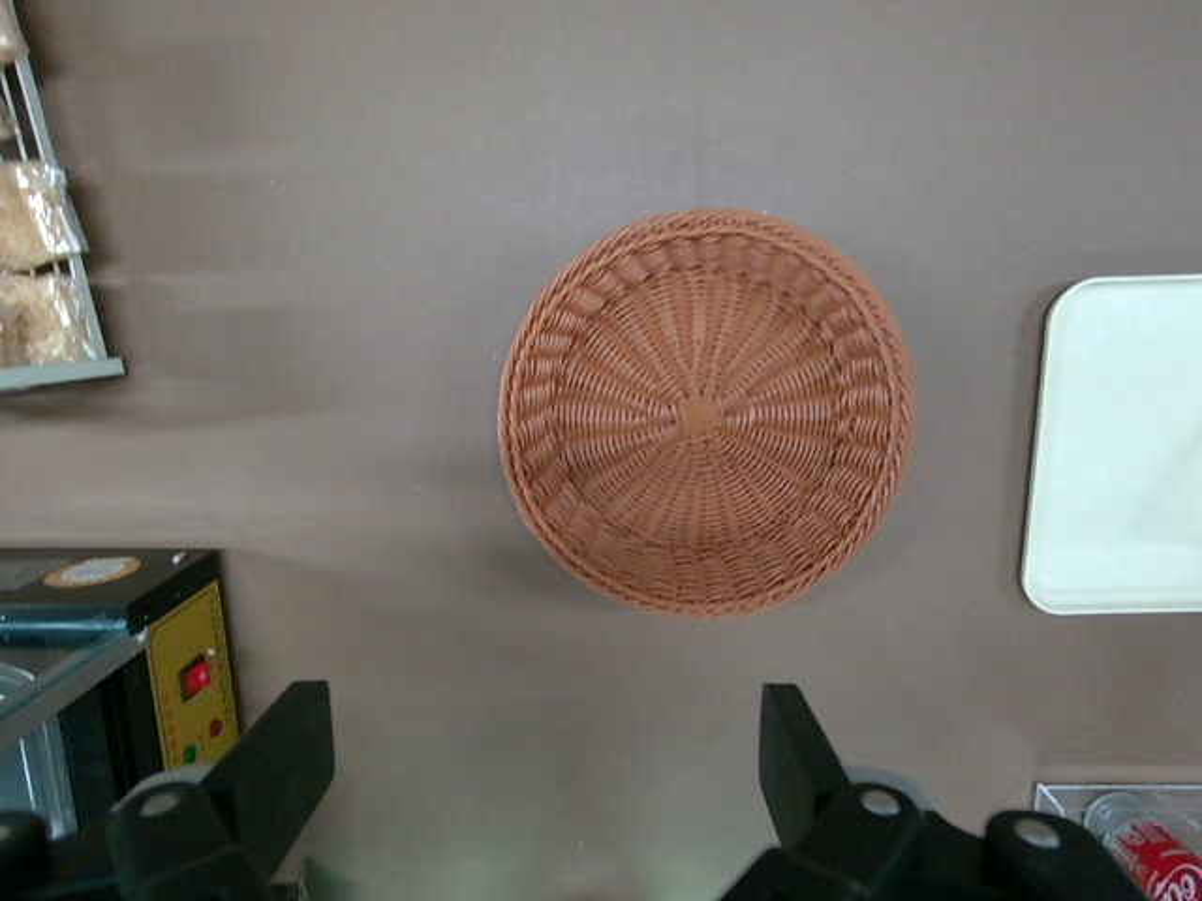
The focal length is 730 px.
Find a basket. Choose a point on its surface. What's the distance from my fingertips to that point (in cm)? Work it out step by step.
Where the fingertips would meet: at (552, 693), depth ~ 16.3 cm
Basket: at (707, 413), depth ~ 55.3 cm
Ahead = object depth - fingertip depth = 55.3 - 16.3 = 39.0 cm
Right of the fingertips ~ 8.9 cm
Down from the fingertips ~ -8.8 cm
Distance = sqrt(ahead**2 + right**2 + down**2) = sqrt(39.0**2 + 8.9**2 + (-8.8)**2) = 41.0 cm
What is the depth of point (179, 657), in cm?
53.8
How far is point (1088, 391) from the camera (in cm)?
55.5
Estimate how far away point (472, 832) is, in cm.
65.6
